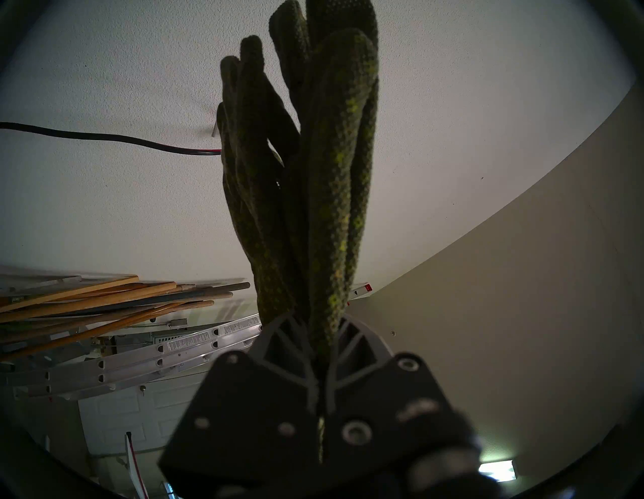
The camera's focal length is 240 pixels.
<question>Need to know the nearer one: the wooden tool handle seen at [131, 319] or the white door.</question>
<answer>the wooden tool handle</answer>
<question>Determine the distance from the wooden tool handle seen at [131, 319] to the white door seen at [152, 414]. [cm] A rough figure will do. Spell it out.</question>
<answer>two hundred twenty-one centimetres</answer>
